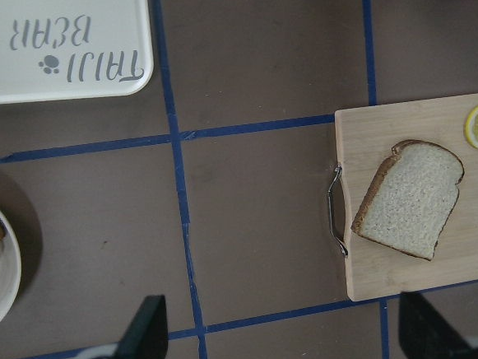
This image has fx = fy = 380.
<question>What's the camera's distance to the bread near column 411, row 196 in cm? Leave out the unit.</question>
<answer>45.1</answer>
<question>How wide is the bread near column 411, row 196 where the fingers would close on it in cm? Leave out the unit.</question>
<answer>10.5</answer>
